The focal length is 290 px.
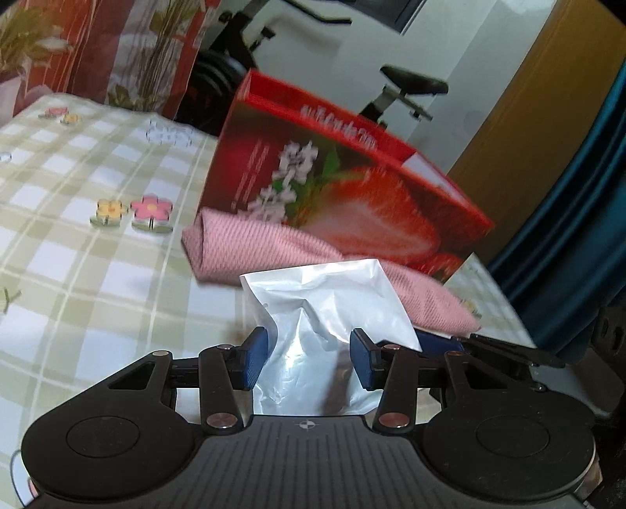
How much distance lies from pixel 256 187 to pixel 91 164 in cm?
20.2

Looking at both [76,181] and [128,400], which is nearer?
[128,400]

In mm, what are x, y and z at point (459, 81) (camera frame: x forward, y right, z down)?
(926, 621, -765)

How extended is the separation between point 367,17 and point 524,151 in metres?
0.867

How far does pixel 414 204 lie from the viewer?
26.0 centimetres

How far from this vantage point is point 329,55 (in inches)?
40.31

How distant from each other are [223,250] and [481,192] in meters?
0.785

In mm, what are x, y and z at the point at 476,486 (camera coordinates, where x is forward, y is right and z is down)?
(35, 30, 40)

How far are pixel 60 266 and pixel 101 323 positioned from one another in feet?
0.198

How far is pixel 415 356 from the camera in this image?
9.7 centimetres

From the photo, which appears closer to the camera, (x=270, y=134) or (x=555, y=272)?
(x=270, y=134)

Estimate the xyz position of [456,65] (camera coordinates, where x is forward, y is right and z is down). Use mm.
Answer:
(968, 658, -894)

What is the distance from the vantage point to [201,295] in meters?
0.207

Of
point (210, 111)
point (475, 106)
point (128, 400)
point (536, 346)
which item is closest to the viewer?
point (128, 400)

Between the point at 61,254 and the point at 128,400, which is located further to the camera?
the point at 61,254

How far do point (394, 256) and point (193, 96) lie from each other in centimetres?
99.3

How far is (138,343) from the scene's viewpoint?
0.511 feet

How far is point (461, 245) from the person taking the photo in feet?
1.009

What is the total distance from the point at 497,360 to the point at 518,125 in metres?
0.746

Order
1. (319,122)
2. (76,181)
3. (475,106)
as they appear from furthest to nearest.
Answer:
(475,106)
(319,122)
(76,181)

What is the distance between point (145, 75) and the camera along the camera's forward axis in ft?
1.842

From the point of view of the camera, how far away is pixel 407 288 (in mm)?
293

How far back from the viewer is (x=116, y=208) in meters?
0.221
